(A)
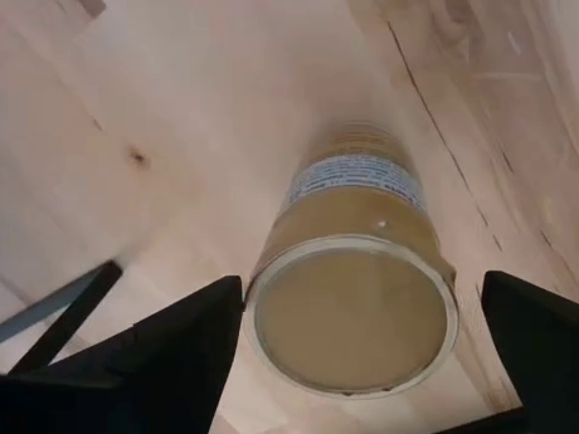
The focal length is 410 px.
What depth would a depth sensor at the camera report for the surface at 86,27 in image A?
about 195 mm

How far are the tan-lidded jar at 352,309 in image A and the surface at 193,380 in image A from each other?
about 48 mm

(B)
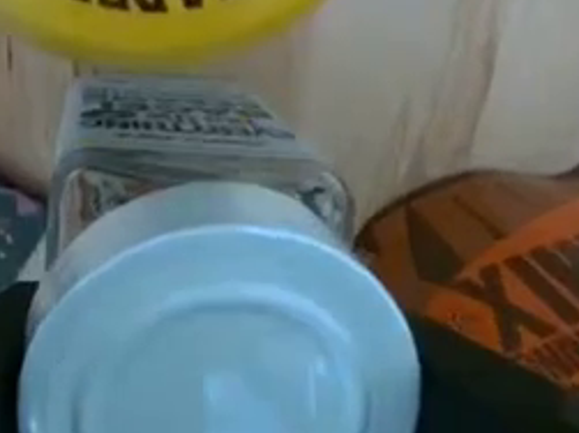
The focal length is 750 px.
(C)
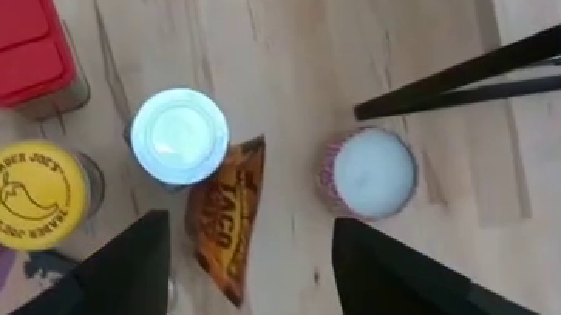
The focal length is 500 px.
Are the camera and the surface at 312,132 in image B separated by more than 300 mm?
nope

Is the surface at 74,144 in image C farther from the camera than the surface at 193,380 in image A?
yep

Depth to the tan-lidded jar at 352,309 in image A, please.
about 110 mm

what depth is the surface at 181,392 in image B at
about 78 mm

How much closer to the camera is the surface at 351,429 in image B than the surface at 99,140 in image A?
136 mm

